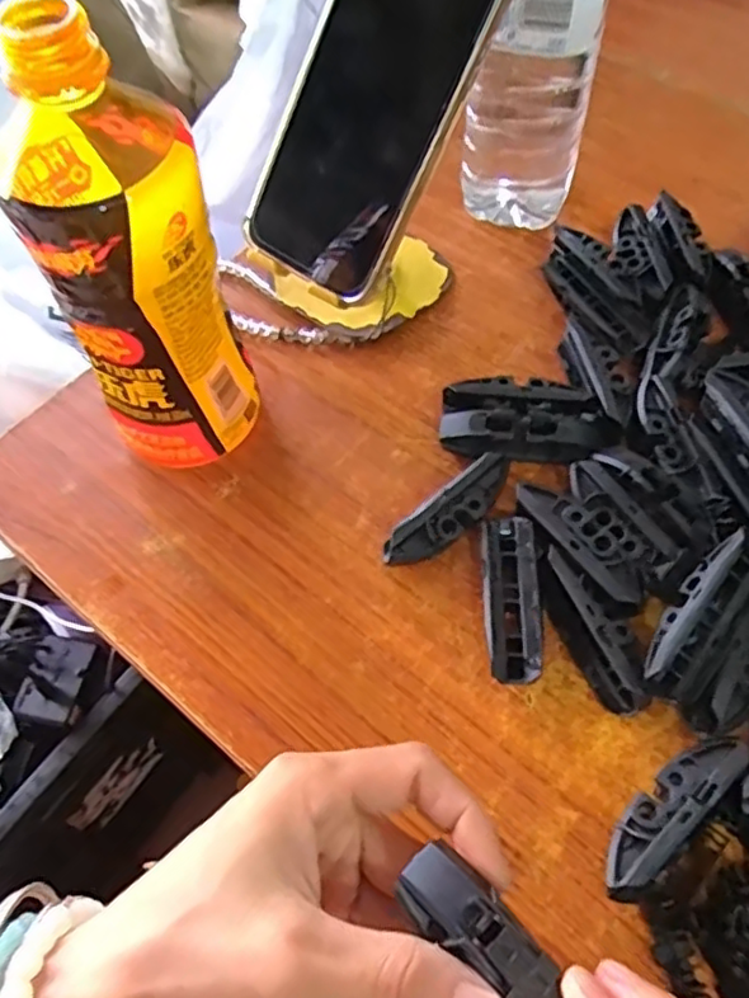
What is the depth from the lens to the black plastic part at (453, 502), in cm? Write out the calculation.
Edges: (384, 563), (509, 461)
Real size parallel to the image plane ~ 7.1 cm
Size in the image = sqrt((509 - 384)**2 + (563 - 461)**2) = 161 px
Focal length ~ 760 px
Depth = focal length * real size / size in the image = 760 * 7.1 / 161 = 33.5 cm
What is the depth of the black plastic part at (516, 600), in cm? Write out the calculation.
Edges: (509, 516), (516, 685)
Real size parallel to the image plane ~ 7.1 cm
Size in the image = sqrt((516 - 509)**2 + (685 - 516)**2) = 169 px
Depth = focal length * real size / size in the image = 760 * 7.1 / 169 = 31.9 cm
